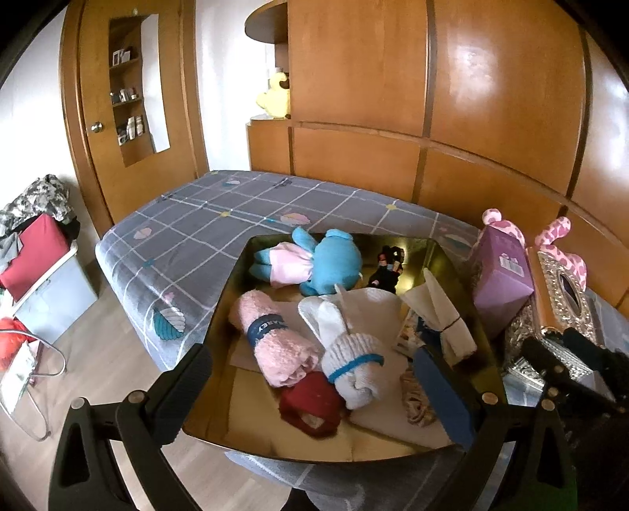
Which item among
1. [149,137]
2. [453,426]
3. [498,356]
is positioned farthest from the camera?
[149,137]

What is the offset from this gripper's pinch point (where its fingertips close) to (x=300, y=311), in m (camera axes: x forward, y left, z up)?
(0.097, 0.011, 0.000)

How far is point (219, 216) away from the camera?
1.666ft

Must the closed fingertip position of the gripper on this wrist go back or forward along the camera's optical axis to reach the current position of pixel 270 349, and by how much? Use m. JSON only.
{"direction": "forward", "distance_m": 0.075}

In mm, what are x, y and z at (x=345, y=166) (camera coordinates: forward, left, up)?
(610, -91, 296)

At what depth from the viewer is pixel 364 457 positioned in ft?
0.539

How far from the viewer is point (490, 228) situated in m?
0.261

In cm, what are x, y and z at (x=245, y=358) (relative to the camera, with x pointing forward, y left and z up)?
(24.5, 7.2, -9.1)

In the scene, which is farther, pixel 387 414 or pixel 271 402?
pixel 271 402

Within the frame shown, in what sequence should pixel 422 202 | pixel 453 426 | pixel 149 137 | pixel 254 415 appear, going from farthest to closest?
pixel 149 137 → pixel 422 202 → pixel 254 415 → pixel 453 426

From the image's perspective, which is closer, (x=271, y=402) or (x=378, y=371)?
(x=378, y=371)

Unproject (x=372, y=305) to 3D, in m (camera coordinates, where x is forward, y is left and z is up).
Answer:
(0.249, -0.064, -0.033)

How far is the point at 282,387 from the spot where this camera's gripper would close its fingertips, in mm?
102

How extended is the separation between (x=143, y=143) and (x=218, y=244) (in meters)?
2.394

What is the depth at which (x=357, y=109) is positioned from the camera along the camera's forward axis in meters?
0.493

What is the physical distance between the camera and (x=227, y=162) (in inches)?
62.93

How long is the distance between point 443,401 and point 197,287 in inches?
13.60

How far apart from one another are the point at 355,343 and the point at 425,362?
8.8cm

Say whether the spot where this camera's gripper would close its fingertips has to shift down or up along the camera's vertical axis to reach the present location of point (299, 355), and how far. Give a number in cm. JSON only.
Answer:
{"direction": "down", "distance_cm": 3.4}

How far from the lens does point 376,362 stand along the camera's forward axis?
17.4 cm

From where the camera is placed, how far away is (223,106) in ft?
4.209

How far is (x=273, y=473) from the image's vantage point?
0.533 feet

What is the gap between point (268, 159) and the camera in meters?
0.752

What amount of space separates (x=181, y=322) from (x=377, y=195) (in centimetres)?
50.4

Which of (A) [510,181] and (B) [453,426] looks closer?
(B) [453,426]

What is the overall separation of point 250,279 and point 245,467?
239 mm

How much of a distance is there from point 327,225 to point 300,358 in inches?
12.23
